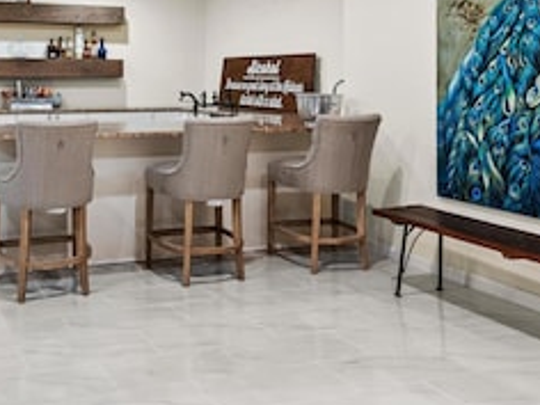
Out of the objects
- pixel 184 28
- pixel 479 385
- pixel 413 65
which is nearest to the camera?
pixel 479 385

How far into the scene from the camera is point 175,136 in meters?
5.07

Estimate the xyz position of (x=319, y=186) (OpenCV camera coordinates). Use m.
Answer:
(0.30, -0.12, 5.05)

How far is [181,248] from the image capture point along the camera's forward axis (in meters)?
4.97

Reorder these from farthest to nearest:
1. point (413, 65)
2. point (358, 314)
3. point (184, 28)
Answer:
1. point (184, 28)
2. point (413, 65)
3. point (358, 314)

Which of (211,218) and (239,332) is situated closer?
(239,332)

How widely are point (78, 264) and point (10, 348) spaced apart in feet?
2.95

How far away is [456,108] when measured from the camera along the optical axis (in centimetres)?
480

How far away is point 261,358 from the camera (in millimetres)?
3615

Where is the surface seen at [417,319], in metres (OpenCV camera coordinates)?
(0.76, 0.61, 4.32)

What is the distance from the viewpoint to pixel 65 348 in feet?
11.6

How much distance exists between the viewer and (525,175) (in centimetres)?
441

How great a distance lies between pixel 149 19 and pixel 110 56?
661 millimetres

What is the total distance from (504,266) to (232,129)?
177cm

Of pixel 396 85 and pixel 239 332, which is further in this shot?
pixel 396 85

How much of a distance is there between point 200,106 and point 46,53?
188cm

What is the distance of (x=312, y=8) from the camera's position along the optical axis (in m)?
6.96

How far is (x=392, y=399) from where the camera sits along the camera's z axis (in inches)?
128

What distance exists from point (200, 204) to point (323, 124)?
1.09 m

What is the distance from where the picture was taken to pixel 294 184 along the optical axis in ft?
16.9

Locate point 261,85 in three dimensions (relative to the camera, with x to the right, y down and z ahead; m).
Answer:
(-0.10, -1.19, 7.60)

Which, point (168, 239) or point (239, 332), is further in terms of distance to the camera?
point (168, 239)

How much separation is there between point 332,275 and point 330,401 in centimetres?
195
